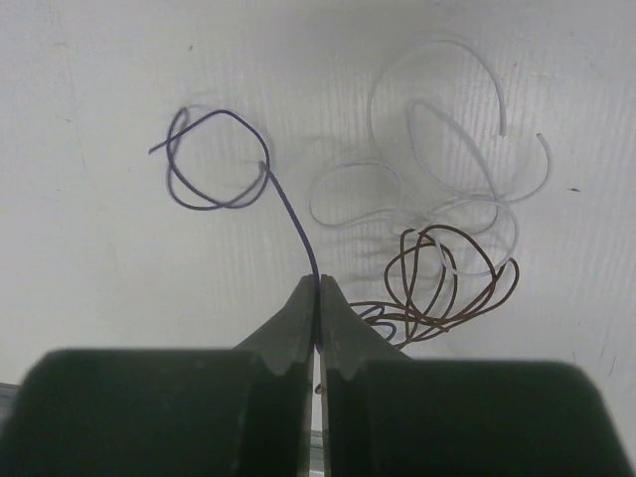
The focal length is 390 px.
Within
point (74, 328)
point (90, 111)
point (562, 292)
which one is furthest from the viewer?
point (74, 328)

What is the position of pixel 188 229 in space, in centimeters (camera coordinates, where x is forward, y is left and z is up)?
(25.9, 9.0, 0.5)

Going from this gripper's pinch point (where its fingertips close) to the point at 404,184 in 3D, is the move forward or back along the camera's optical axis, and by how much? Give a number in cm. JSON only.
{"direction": "forward", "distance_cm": 7.1}

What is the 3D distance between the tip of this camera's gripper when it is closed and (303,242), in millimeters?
97

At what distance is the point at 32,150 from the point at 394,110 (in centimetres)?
24.5

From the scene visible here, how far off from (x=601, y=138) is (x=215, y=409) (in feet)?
0.748

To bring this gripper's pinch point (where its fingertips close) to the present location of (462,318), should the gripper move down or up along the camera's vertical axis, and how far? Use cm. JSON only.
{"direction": "down", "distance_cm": 3.1}

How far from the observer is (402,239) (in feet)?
0.750

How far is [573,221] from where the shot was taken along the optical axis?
209 mm

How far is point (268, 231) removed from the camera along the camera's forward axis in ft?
0.809

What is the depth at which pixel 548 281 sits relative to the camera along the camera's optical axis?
22.2cm

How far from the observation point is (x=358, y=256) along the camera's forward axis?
0.240 m

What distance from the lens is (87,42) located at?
23.2 centimetres

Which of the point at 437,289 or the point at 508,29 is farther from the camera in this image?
the point at 437,289

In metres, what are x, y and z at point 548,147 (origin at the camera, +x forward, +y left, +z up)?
(0.200, -0.115, 0.046)

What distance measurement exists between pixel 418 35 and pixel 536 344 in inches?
7.43

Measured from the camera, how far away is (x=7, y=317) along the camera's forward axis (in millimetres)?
322

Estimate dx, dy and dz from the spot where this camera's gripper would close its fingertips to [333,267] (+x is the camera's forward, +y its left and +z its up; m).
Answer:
(0.096, -0.007, -0.002)

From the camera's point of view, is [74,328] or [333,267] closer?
[333,267]

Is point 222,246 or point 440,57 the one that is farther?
point 222,246

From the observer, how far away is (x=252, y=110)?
22.5 cm

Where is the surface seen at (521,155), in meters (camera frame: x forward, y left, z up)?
(0.204, -0.103, 0.042)

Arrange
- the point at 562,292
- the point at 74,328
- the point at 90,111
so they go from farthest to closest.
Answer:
1. the point at 74,328
2. the point at 90,111
3. the point at 562,292

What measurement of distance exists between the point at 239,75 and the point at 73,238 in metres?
0.176

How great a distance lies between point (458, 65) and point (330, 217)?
4.14 inches

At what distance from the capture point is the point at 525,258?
0.220 meters

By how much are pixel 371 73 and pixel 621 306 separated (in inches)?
7.48
